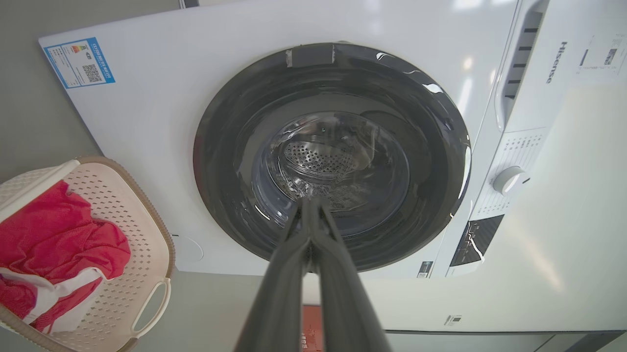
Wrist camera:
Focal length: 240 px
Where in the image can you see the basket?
x=137, y=235

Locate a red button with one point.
I can't spot any red button.

